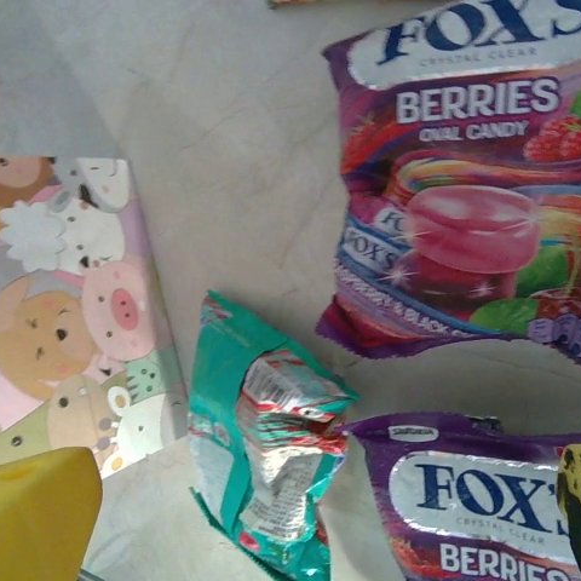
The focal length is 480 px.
If a visual-servo error is the teal packet at x=268, y=406's pixel position minus the berry packet at x=504, y=121's, does the x part of that error point right or left?
left

If someone pokes the right side of the teal packet at x=268, y=406 from the camera's perspective, does it slide closer or farther with respect to the berry packet at x=504, y=121?
farther

Which direction should the teal packet at x=268, y=406 be pushed, toward the camera or away from the camera, so it ends up the same distance from the lens as the berry packet at x=504, y=121?
toward the camera

If the gripper traveled in a straight line from the camera to each object, which trip would be shorter, the berry packet at x=504, y=121 or the teal packet at x=268, y=406?
the berry packet

